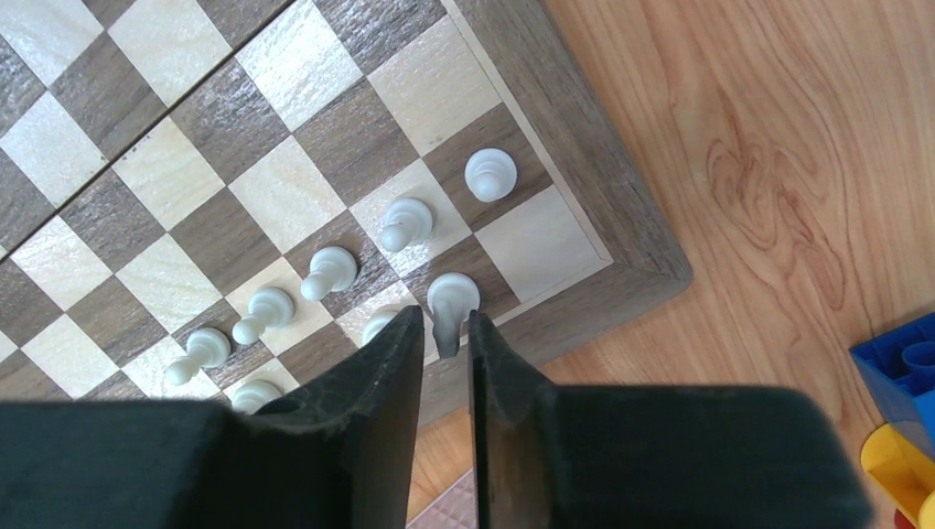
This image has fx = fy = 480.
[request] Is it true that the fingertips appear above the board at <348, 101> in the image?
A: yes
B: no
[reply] B
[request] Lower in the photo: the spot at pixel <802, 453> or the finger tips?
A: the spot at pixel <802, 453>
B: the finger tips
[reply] A
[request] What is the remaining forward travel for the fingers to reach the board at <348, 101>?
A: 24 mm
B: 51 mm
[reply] B
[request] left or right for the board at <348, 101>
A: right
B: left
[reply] B
